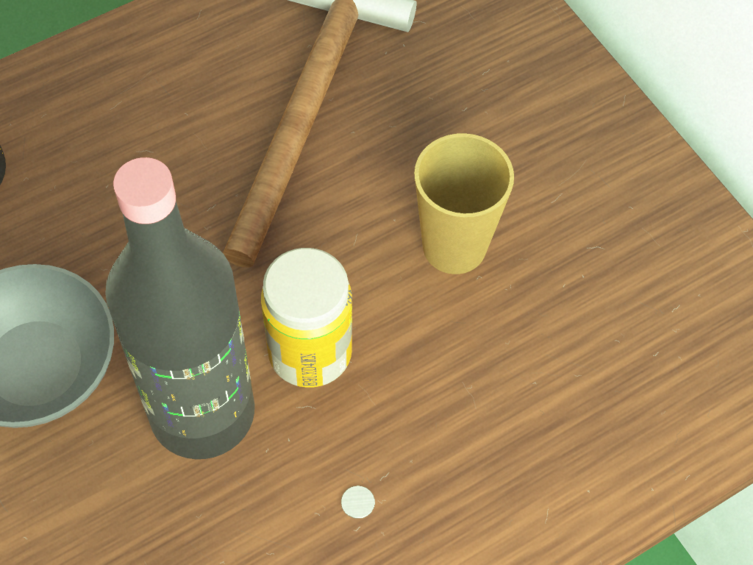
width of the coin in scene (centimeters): 2
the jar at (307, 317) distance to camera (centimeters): 86
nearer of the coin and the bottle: bottle
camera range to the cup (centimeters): 98
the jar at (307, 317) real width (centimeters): 6
